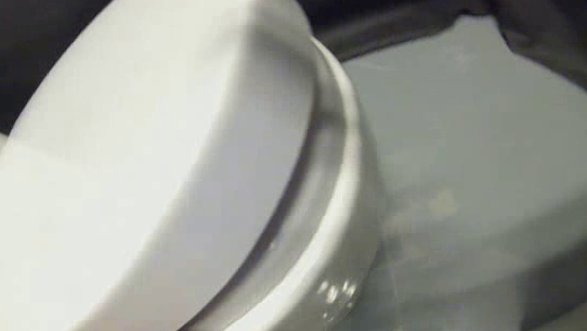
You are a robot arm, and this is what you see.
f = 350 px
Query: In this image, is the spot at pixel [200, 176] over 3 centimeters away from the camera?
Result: yes
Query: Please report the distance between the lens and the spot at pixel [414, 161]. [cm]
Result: ~43.4 centimeters
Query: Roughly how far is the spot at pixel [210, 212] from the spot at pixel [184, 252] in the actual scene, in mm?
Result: ~13 millimeters
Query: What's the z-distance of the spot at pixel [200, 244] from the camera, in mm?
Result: ~83 millimeters
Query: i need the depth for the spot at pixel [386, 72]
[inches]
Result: ~20.9 inches
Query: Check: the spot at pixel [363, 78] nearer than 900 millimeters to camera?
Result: yes
